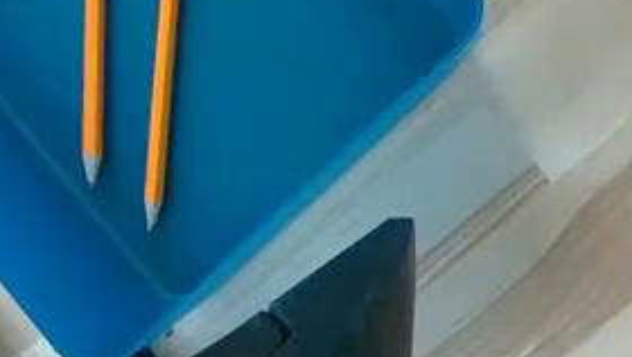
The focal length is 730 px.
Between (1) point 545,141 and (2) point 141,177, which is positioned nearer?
(1) point 545,141

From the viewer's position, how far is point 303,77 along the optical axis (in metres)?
0.312

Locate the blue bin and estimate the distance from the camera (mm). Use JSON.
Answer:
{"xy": [134, 12], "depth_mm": 332}

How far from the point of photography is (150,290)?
0.327 meters

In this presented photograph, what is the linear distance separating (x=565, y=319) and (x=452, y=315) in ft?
0.149

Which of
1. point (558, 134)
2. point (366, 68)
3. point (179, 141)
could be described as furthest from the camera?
point (179, 141)

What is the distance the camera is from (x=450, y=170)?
0.296 metres

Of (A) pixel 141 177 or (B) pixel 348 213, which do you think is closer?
(B) pixel 348 213

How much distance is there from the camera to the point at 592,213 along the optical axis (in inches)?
11.04

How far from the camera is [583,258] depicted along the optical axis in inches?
11.07

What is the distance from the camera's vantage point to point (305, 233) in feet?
1.026

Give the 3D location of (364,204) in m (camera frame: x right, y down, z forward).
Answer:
(0.021, 0.011, 0.306)

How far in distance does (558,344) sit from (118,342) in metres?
0.163

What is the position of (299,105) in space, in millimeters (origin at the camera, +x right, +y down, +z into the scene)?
(-6, -31, 313)

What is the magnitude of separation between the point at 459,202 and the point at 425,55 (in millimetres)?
62

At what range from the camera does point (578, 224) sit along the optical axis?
28.2 centimetres

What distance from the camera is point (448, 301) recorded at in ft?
0.971

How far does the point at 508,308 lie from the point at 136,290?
152 millimetres
